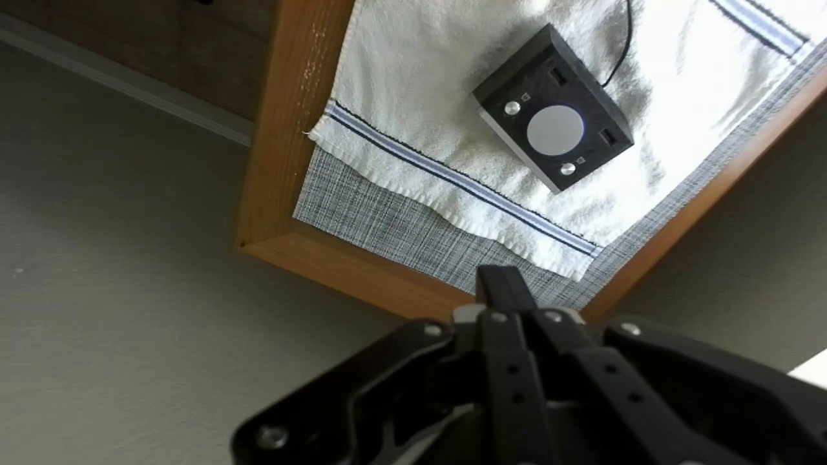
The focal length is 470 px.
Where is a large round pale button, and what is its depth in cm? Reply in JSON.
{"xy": [555, 130], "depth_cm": 34.0}
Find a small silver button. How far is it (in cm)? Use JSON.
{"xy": [512, 107], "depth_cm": 33.8}
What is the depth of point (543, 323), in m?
0.123
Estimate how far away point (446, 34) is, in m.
0.375
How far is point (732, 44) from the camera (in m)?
0.350
